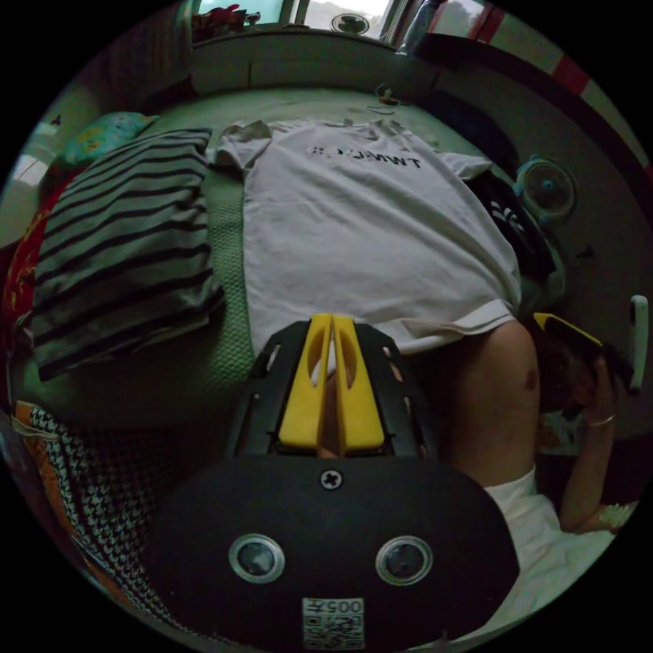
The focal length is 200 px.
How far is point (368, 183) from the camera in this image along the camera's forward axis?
0.34m

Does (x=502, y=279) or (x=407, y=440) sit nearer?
(x=407, y=440)

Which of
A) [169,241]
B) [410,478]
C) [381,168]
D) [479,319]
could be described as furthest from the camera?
[381,168]

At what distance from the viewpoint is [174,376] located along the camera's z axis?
0.714 feet

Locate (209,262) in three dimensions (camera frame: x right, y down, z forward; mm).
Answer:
(-146, -80, 222)

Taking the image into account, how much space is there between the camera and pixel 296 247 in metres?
0.28

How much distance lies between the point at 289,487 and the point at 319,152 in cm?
53.4

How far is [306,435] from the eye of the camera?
0.06 meters

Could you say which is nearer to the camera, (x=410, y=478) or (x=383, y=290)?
(x=410, y=478)

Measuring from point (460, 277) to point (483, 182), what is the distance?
337mm

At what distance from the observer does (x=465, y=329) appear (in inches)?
9.87

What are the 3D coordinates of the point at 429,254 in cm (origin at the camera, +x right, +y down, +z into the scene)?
(17.1, -12.1, 29.7)

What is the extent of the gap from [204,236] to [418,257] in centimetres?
31.1

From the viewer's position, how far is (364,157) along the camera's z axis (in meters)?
0.37

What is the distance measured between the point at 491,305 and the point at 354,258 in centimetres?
24.9

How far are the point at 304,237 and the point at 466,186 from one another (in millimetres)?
439

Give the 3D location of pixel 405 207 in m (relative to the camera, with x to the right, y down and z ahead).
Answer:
(0.147, -0.226, 0.326)

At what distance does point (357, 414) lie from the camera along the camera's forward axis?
70 millimetres

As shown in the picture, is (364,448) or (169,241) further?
(169,241)

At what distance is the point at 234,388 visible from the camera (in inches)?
9.14

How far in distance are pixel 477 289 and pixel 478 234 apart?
14.8 centimetres

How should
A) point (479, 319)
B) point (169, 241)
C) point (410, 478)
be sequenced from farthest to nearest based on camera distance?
point (479, 319)
point (169, 241)
point (410, 478)

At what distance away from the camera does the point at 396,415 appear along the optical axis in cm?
6.8
